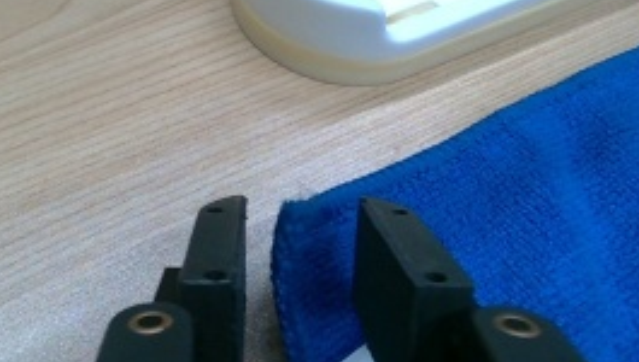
i need the depth for the point at x=399, y=276
I need it in centimeters.
8

What's the as-the-crow-flies distance from the point at x=553, y=92 to the point at x=336, y=266? I need it in centimeters.
9

Depth of the point at x=288, y=162 from the viewer? I need it in centimeters.
13

Can you tell how far the point at x=471, y=73 is from the camera? I need it in centimeters.
16

What's the camera depth reading for the point at x=336, y=266? I need it in centimeters.
10

Distance of the point at x=522, y=92 from the lens? I need it in centimeters.
16

I want to know how far the point at x=160, y=56 is from the camera. I need it in centimeters.
14

